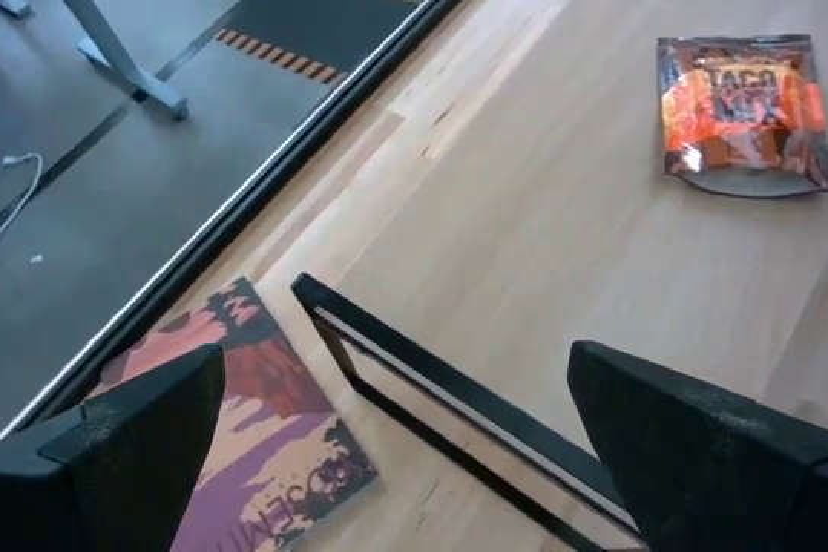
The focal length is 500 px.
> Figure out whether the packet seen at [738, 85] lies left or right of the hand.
Right
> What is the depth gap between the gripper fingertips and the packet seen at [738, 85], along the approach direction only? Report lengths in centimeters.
~20.7 centimeters
